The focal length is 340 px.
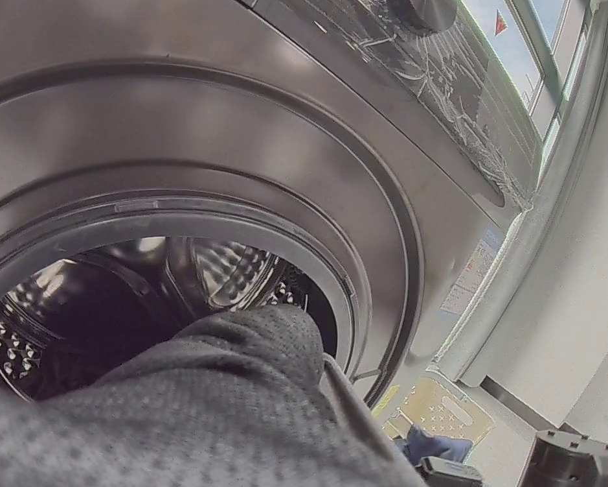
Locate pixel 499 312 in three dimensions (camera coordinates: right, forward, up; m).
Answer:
(1.181, 1.913, -0.456)

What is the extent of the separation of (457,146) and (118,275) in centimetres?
46.1

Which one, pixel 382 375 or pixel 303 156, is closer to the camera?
pixel 303 156

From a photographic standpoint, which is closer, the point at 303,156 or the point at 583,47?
the point at 303,156

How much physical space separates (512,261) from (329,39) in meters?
2.087

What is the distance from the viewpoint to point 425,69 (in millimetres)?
191

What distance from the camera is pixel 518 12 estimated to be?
1.308 meters

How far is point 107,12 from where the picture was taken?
0.106 m

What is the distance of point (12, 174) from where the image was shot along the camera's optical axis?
12.3cm

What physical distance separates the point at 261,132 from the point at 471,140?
0.574 feet

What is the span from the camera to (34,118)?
0.384 feet

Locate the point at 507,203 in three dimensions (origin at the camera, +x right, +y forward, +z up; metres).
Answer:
(0.222, 0.333, 0.035)

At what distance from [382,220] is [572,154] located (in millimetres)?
2259

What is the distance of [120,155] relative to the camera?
14.7 cm

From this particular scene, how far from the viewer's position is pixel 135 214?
0.158 m

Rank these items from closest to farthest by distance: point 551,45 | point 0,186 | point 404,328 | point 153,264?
point 0,186 → point 404,328 → point 153,264 → point 551,45

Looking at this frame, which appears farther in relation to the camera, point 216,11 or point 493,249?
point 493,249

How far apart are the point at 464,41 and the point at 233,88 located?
18.1cm

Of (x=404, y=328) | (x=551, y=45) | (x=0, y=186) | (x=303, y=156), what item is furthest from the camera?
(x=551, y=45)

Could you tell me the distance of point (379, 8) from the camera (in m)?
0.157

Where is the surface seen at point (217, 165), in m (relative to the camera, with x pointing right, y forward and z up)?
(-0.047, 0.175, 0.042)

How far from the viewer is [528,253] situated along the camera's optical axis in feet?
5.898

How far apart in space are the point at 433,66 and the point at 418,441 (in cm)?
60.7
